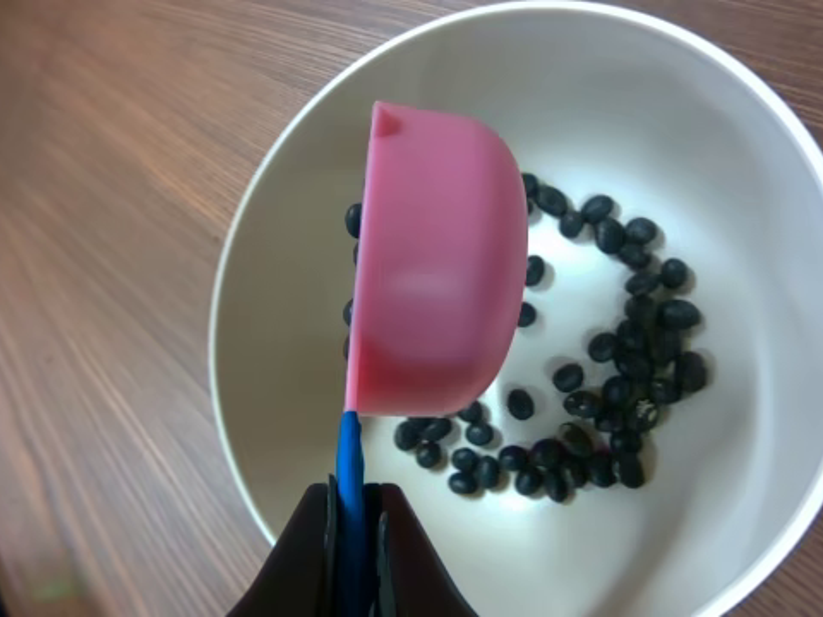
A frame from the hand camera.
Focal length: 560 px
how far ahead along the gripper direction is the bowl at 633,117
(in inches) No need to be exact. 4 in
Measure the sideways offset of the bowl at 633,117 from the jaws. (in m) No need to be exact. 0.08 m right
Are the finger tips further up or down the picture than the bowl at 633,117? down
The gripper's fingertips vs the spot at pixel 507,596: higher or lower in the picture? higher
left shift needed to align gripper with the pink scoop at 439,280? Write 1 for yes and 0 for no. 0
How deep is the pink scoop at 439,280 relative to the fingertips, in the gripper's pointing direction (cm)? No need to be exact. 2 cm
